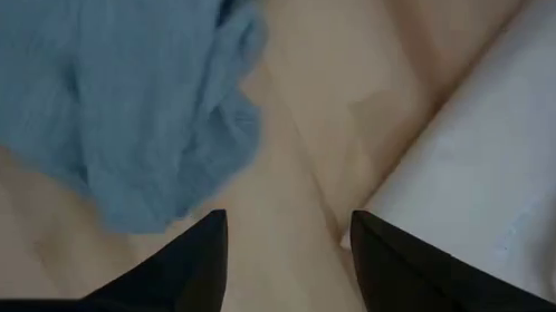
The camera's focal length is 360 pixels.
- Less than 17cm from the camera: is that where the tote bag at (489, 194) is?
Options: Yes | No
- No
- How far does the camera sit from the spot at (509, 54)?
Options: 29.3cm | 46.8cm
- 29.3cm
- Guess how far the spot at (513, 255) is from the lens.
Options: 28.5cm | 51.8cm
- 28.5cm
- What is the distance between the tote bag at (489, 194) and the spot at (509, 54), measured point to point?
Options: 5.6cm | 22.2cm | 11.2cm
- 11.2cm
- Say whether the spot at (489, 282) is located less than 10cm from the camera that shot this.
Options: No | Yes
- Yes
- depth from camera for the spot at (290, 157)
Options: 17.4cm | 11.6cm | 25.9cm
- 25.9cm
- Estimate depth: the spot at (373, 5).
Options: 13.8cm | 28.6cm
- 28.6cm
